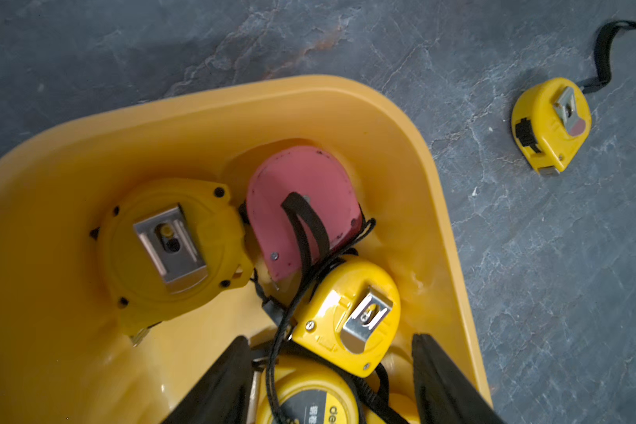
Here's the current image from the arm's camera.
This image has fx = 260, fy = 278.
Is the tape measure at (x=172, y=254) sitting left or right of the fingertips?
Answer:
left
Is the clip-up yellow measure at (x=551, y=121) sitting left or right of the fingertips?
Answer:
right
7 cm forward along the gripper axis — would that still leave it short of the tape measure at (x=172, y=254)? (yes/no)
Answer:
No
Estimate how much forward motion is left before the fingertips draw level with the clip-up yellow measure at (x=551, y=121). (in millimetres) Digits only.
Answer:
134
